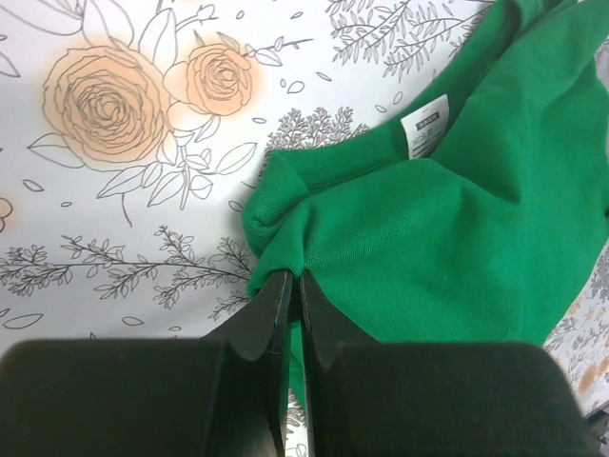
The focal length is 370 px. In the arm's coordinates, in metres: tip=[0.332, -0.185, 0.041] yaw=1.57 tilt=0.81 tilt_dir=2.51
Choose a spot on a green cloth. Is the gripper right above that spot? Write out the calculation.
Green cloth: at (286, 224)
Going straight down, the gripper lands at: (293, 277)
Offset right in the image: about 0.003 m
Offset up in the image: about 0.019 m
Image right, in the arm's axes = (cos(yaw), sin(yaw)) = (cos(1.57), sin(1.57)) = (0.001, 1.000)
Image up, in the arm's axes = (-sin(yaw), cos(yaw)) = (-1.000, 0.001)
Move = offset right * image right + offset up * image up = 0.003 * (0.001, 1.000) + 0.019 * (-1.000, 0.001) = (-0.019, 0.003) m
Target = tip + move = (0.332, -0.185) + (-0.019, 0.003) = (0.313, -0.182) m
Distance to move = sqrt((-0.019)^2 + 0.003^2) = 0.019 m
Lined up (within 0.02 m)? 0.019 < 0.02, so yes
